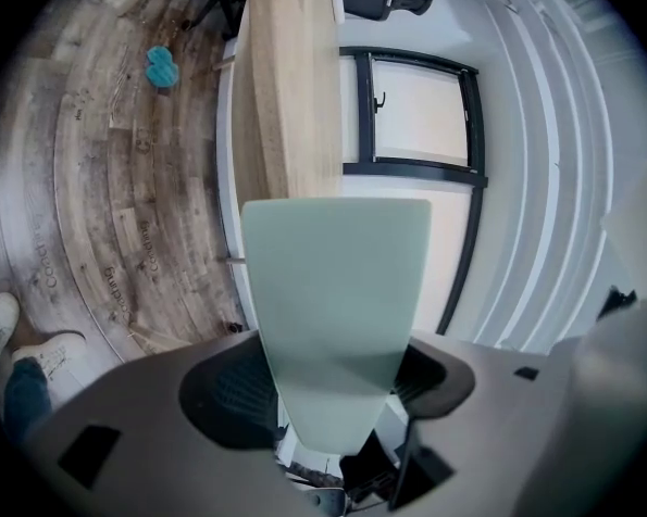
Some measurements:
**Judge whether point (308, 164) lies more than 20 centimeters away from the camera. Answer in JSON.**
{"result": false}

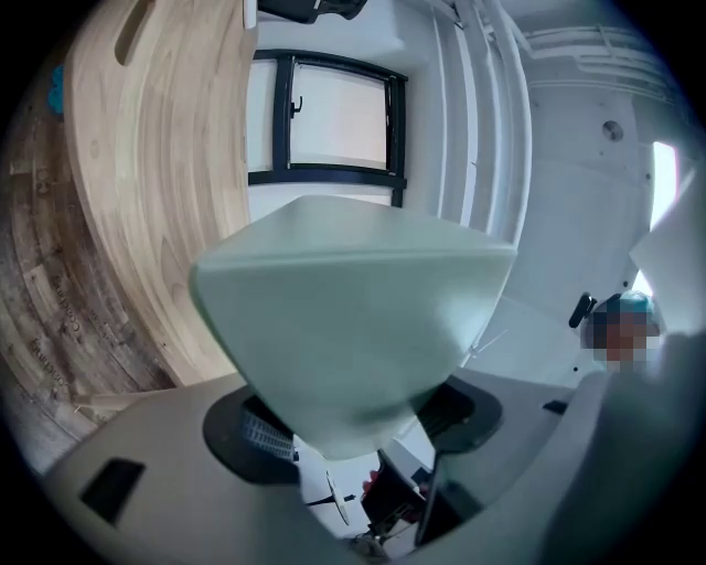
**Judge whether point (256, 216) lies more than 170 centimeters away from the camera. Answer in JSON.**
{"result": false}

